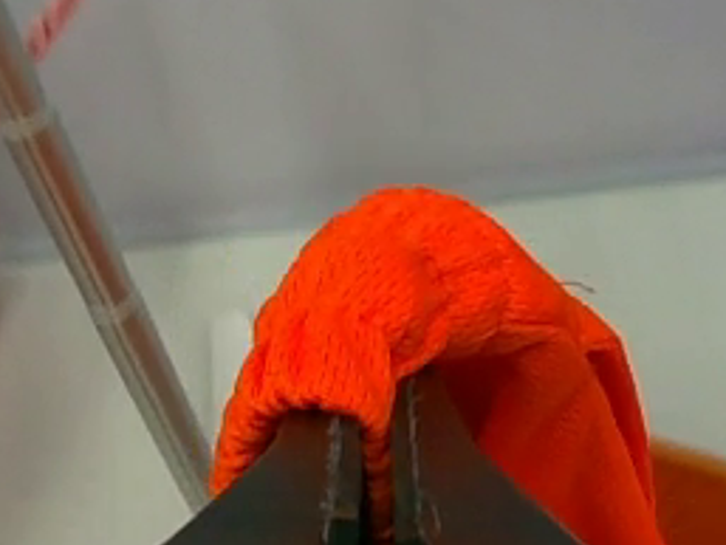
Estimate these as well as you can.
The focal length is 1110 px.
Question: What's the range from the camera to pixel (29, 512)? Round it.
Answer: 0.70 meters

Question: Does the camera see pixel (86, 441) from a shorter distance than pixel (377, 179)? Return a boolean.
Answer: True

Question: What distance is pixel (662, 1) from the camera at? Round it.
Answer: 0.75 meters

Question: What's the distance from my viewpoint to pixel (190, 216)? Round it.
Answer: 0.86 meters

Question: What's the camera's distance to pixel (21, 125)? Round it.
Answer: 0.39 meters

